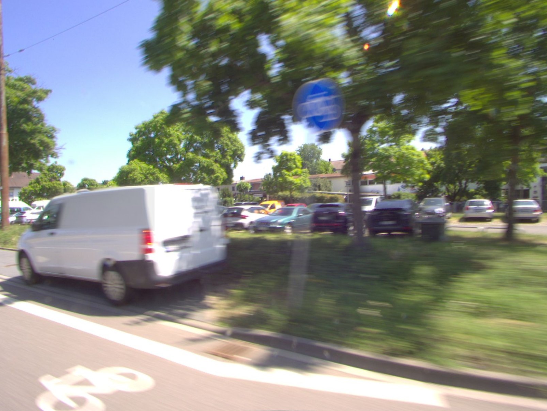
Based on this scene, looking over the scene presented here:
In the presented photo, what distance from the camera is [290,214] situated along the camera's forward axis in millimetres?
17961

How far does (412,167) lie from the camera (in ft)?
92.0

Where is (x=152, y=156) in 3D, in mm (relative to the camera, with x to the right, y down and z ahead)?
(-15598, -6136, 43693)

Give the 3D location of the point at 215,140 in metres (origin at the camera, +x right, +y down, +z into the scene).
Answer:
(-1.61, -1.72, 9.38)

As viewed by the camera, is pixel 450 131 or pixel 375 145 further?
pixel 375 145

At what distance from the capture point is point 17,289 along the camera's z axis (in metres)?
6.84

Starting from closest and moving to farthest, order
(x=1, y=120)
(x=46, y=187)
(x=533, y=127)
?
(x=533, y=127)
(x=1, y=120)
(x=46, y=187)

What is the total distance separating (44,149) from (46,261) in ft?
48.4

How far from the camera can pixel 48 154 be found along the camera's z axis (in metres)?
19.6

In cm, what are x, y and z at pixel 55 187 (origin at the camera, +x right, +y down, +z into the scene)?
(-4009, -318, 6238)

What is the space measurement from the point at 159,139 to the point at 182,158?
12.7 ft

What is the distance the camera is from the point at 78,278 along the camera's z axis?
6.22m

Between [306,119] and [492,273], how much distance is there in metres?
3.30

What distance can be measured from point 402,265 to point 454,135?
942 centimetres

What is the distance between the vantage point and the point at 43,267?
6.87 m

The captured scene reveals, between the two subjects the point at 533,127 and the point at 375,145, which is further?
the point at 375,145

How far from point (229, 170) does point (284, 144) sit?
1424 inches

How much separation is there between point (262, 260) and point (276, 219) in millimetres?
8415

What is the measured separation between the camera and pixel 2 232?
15.0 metres

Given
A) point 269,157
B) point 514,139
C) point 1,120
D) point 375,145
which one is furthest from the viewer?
point 375,145

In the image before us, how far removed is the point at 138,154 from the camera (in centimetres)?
4368

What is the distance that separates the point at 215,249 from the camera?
6185 millimetres

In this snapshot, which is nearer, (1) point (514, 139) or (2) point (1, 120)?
(1) point (514, 139)
